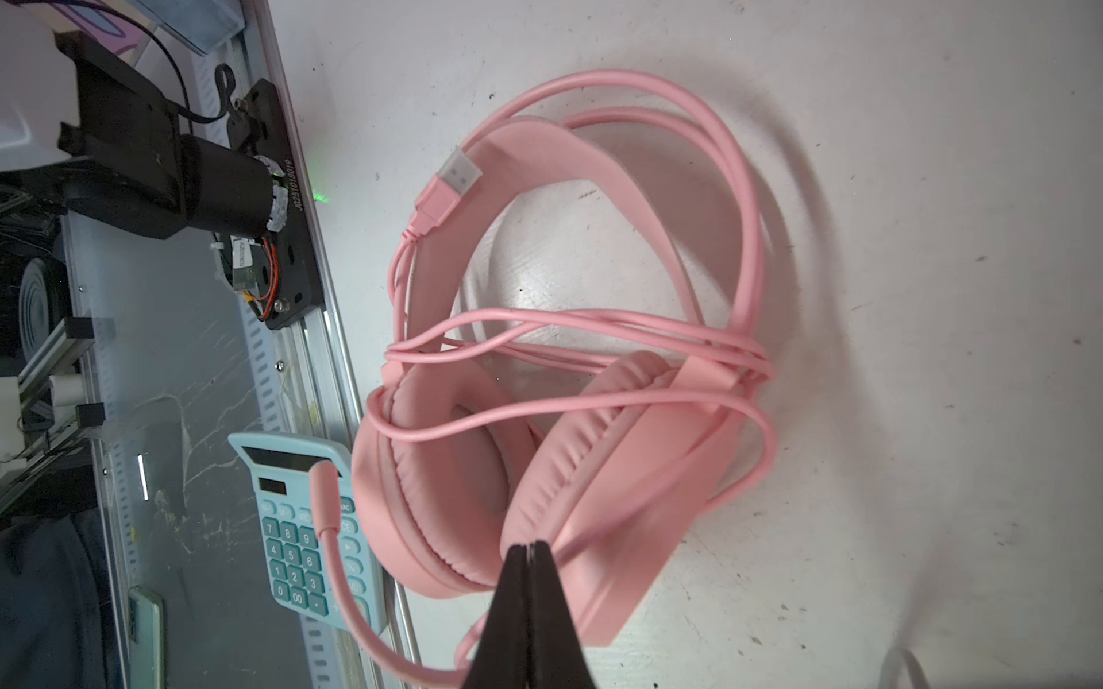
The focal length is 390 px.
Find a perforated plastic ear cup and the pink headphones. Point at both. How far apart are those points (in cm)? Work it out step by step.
Perforated plastic ear cup: pixel (427, 506), depth ≈ 14.1 cm
Pink headphones: pixel (614, 484), depth ≈ 10.8 cm
Gap across the image ≈ 6.4 cm
Depth gap = 14.1 − 10.8 = 3.3 cm
Total distance = √(gap across the image² + depth gap²) = √(6.4² + 3.3²) = 7.2 cm
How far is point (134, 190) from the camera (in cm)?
23.7
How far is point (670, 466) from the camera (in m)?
0.108
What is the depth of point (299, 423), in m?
0.329
